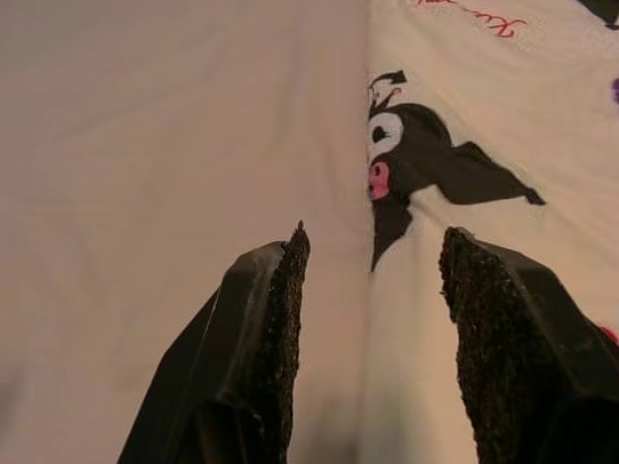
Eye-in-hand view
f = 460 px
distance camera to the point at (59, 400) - 38 centimeters
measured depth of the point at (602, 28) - 50 centimeters
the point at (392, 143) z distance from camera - 43 centimeters
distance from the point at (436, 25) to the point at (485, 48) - 7 centimeters
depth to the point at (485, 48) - 50 centimeters
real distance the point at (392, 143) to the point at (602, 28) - 30 centimeters
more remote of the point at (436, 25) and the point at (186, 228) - the point at (436, 25)
